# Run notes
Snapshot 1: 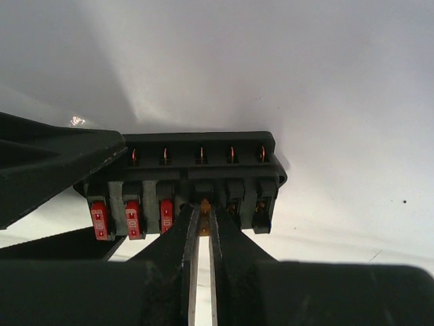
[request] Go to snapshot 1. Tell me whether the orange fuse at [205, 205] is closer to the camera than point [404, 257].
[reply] yes
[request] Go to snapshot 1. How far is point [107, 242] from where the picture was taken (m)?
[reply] 0.158m
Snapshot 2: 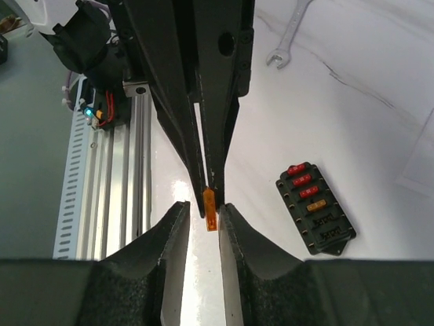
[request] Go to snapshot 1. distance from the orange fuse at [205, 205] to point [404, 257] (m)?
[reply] 0.186m
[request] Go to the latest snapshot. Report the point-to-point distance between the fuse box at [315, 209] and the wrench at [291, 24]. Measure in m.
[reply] 0.314m
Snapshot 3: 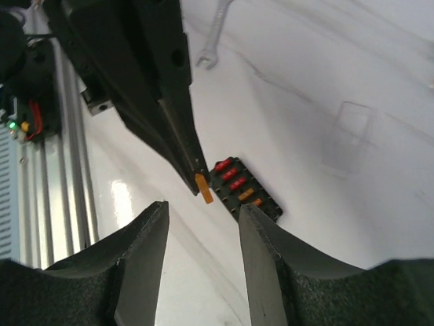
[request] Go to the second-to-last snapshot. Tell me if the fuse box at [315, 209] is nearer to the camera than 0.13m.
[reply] no
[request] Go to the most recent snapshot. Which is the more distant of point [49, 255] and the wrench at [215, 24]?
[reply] the wrench at [215, 24]
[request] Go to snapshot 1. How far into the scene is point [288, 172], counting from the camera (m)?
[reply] 0.177m
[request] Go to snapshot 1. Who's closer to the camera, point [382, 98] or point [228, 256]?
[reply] point [228, 256]
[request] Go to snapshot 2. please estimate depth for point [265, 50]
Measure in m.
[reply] 0.488m
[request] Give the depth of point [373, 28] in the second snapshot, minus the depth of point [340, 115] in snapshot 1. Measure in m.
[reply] 0.284m
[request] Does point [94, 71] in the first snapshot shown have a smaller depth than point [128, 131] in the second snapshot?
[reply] yes
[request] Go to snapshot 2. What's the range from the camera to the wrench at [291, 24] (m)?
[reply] 0.491m
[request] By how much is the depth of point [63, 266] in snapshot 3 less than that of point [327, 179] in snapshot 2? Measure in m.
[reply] 0.295m
